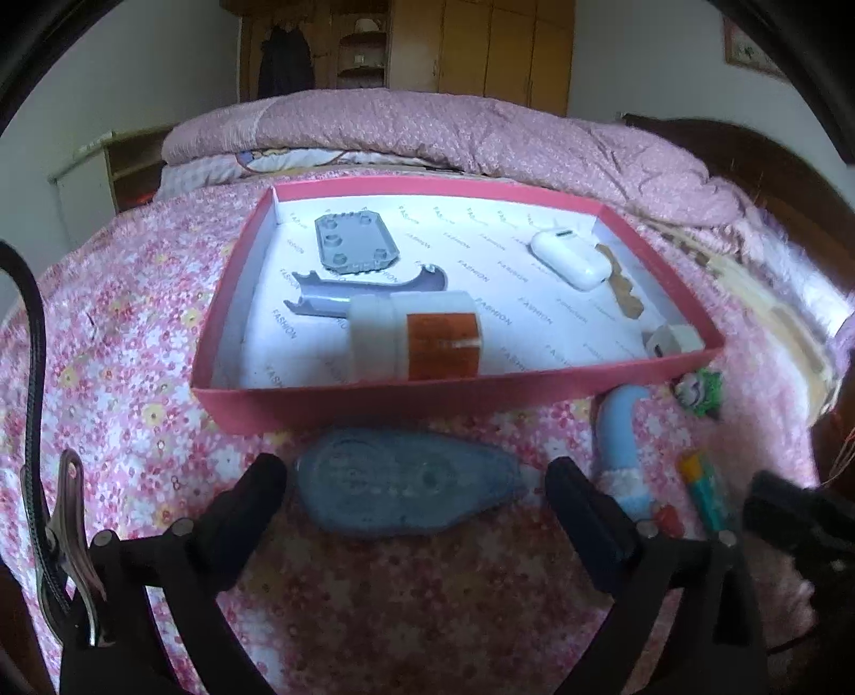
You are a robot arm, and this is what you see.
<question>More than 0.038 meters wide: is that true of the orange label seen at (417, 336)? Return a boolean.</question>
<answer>false</answer>
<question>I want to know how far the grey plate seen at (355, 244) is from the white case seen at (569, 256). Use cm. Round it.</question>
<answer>approximately 14 centimeters</answer>
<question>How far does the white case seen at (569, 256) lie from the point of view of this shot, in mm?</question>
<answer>approximately 185 millimeters</answer>
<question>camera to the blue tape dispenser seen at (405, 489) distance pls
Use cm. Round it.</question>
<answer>approximately 10 centimeters</answer>
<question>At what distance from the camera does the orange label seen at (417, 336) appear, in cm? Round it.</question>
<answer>approximately 10 centimeters</answer>
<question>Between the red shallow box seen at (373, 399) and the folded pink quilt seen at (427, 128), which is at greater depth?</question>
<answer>the folded pink quilt</answer>
